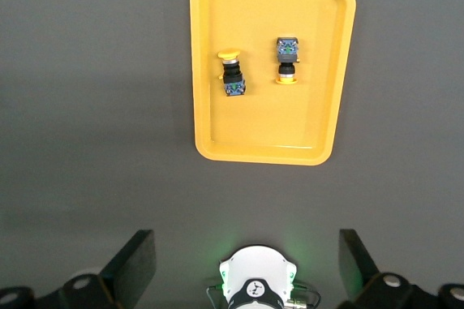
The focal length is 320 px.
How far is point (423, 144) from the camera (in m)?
0.634
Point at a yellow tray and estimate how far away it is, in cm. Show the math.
Pixel: (281, 124)
Opposite edges: (192, 66), (344, 75)
Apparent span = √((344 − 192)² + (75 − 66)²) = 152 px
True span ≈ 26.6 cm
Depth = focal length × true span / apparent span = 320 × 26.6 / 152 = 56.0 cm
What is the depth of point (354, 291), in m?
0.121
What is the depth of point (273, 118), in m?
0.615
